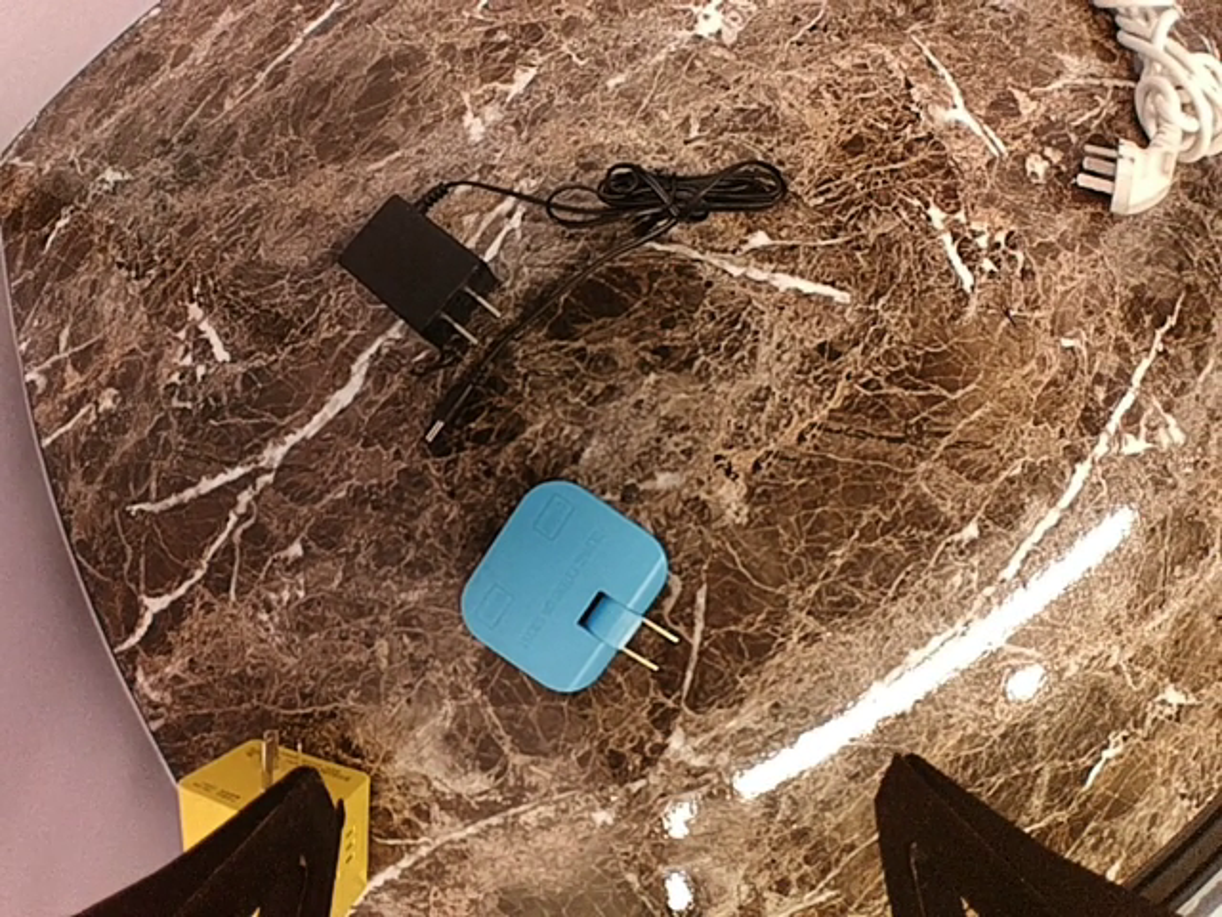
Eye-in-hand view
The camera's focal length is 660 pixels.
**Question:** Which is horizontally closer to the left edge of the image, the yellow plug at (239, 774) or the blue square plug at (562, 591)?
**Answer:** the yellow plug

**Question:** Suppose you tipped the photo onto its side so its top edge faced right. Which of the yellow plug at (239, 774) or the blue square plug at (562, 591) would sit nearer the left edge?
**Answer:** the yellow plug

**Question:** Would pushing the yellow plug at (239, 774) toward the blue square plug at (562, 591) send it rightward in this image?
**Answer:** yes

